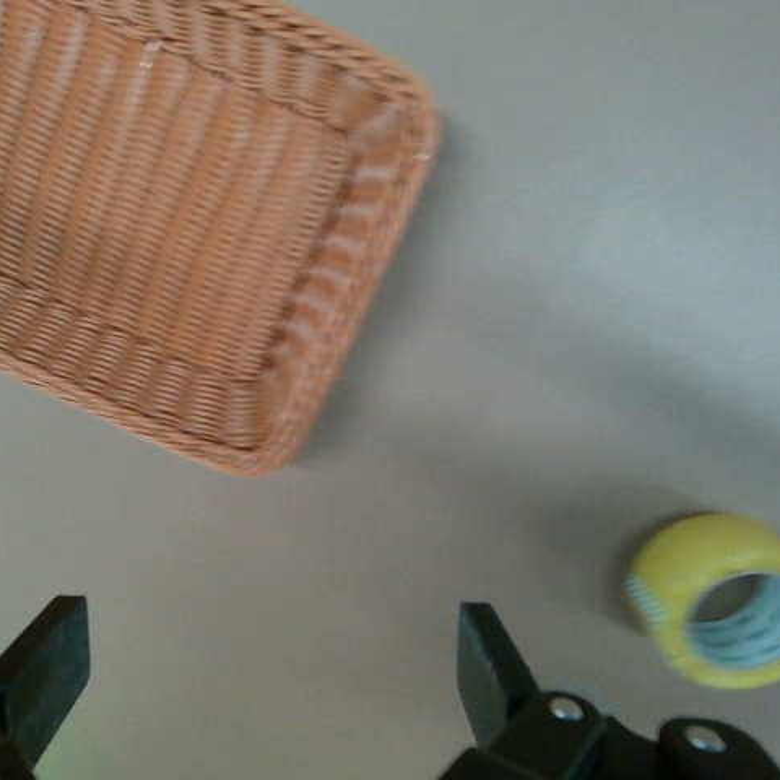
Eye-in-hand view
Prompt: To get to the brown basket at pixel (140, 203) in this view, which way must the tape slide, left or right?
Response: left

Prompt: For reaching the brown basket at pixel (140, 203), does the tape go up or down in the picture?
Response: up

Prompt: Can you tell me whether moving the gripper 10 centimeters forward would bring its fingertips beyond the tape? True or false?
Response: false

